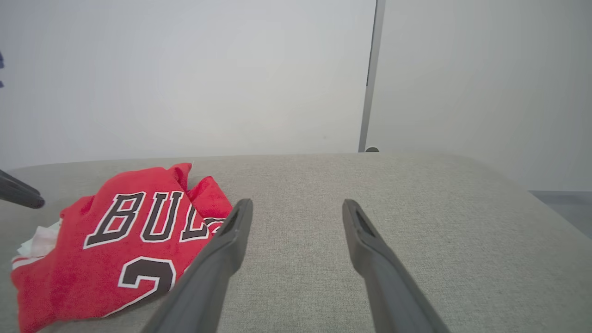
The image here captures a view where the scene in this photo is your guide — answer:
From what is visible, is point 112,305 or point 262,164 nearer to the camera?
point 112,305

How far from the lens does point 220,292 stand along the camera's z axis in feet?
0.232

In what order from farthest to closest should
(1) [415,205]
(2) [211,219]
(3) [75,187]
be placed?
1. (3) [75,187]
2. (1) [415,205]
3. (2) [211,219]

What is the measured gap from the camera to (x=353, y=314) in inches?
7.26

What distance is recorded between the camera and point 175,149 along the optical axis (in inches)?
27.63

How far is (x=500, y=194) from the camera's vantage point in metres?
0.324

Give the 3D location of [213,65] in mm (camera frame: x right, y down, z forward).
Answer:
(-205, -255, 575)

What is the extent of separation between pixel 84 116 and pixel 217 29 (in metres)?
0.491

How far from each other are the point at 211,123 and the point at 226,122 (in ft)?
0.146

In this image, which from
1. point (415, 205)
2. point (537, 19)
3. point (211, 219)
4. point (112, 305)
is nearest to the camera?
point (112, 305)

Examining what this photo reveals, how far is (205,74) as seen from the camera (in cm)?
58.7

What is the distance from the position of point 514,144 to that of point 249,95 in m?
0.802

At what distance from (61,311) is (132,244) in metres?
0.066

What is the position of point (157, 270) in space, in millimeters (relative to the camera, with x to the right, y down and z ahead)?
(-116, 89, 191)

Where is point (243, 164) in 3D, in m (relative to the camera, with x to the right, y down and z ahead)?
(-0.091, -0.003, 0.412)

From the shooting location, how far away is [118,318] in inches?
7.20

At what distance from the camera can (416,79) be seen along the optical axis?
1.946 feet

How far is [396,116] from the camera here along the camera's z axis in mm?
648

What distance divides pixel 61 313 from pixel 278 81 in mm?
562

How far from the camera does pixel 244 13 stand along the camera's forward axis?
0.512m

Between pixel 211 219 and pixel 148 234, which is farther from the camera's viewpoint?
pixel 211 219

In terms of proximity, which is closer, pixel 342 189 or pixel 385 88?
pixel 342 189

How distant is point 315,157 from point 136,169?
0.329m
